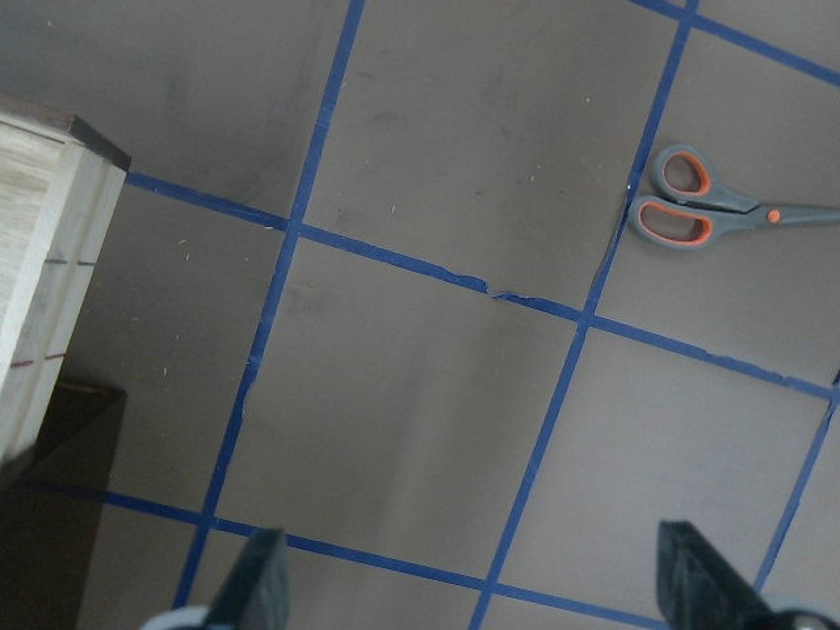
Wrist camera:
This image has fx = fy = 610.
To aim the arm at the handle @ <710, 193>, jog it 8.4 in to the right and 4.8 in up.
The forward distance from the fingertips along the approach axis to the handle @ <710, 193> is 13.3 in.
